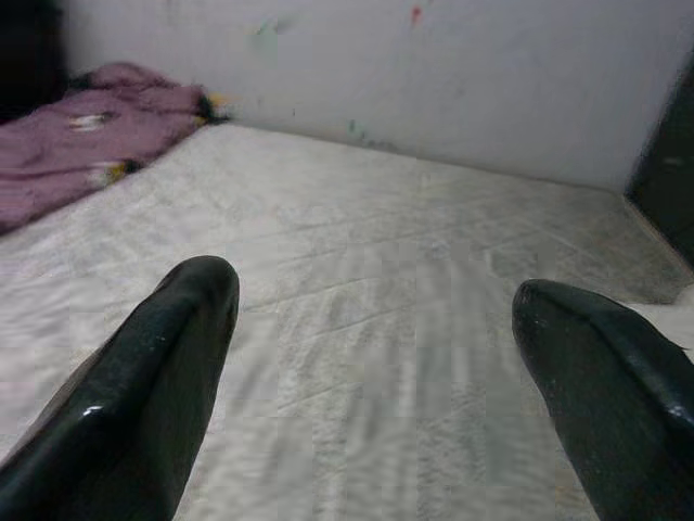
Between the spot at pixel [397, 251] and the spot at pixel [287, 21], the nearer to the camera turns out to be the spot at pixel [397, 251].
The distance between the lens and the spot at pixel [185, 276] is 87 millimeters.
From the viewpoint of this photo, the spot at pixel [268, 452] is 481 millimeters away.
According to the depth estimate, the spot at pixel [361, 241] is 887 millimeters from the camera.
